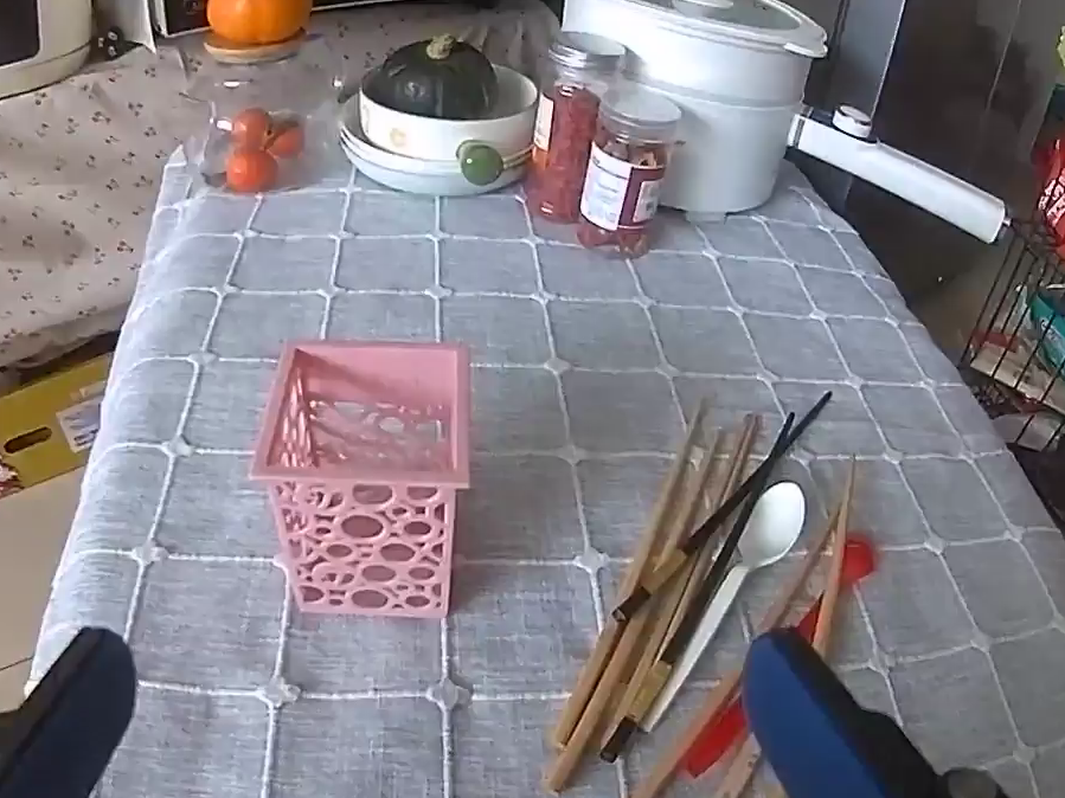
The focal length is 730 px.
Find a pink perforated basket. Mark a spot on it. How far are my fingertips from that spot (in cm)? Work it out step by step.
Where the fingertips would meet: pixel (434, 620), depth ≈ 13.1 cm
Pink perforated basket: pixel (352, 532), depth ≈ 27.4 cm
Forward = object depth - fingertip depth = 27.4 - 13.1 = 14.3 cm
Right of the fingertips ≈ -3.2 cm
Down from the fingertips ≈ 0.4 cm
Straight-line distance = √(forward² + right² + down²) = √(14.3² + (-3.2)² + 0.4²) = 14.7 cm
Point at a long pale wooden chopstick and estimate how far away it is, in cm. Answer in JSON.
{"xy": [681, 462], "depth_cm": 38.5}
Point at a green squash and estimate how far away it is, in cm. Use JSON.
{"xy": [444, 77], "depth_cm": 52.8}
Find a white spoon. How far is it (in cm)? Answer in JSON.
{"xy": [774, 526], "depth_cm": 34.8}
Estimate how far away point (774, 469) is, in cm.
39.0
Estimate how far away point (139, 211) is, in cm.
67.5
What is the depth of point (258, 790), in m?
0.257
